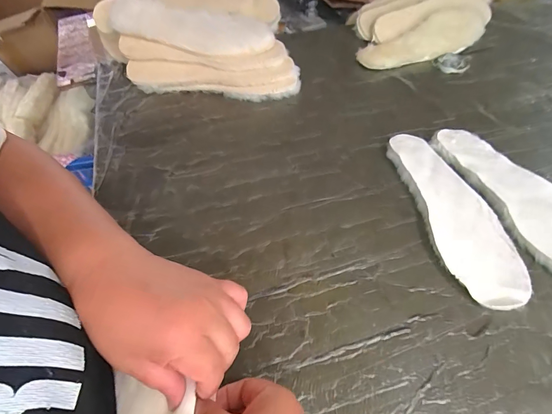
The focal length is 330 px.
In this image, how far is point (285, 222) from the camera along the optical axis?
1.354ft

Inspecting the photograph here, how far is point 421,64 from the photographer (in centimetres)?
63.7

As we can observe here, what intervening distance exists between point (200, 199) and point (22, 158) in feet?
0.60

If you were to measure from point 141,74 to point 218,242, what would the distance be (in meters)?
0.36

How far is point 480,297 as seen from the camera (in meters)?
0.34

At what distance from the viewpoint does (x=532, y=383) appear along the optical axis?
289 mm

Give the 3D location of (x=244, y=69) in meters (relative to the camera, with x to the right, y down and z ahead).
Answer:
(-0.052, -0.232, 0.559)

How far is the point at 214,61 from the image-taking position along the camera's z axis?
56.0 cm

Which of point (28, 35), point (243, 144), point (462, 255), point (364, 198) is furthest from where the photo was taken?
point (28, 35)

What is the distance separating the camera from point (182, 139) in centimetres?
51.3

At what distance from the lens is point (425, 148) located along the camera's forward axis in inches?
18.44

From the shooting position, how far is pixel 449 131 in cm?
49.0

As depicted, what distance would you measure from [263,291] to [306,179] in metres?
0.17

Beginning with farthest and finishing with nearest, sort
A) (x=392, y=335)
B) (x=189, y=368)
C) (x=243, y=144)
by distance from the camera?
(x=243, y=144), (x=392, y=335), (x=189, y=368)

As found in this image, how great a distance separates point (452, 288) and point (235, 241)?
9.85 inches

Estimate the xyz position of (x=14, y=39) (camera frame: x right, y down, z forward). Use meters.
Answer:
(-0.754, -0.485, 1.003)

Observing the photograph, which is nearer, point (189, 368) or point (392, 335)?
point (189, 368)

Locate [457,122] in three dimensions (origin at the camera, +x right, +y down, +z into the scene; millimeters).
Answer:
(303, -141, 533)

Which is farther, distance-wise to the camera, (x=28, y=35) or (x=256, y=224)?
(x=28, y=35)

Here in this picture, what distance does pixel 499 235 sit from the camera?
0.38 m

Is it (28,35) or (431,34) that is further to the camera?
(28,35)

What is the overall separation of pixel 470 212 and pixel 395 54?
382 mm

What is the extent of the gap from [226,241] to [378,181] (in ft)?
0.72
